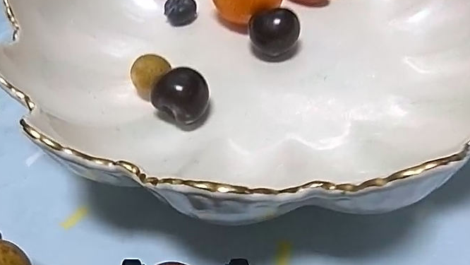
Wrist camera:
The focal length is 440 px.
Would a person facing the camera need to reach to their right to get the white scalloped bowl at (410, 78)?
no
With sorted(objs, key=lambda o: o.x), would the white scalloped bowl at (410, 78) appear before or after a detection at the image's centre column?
after
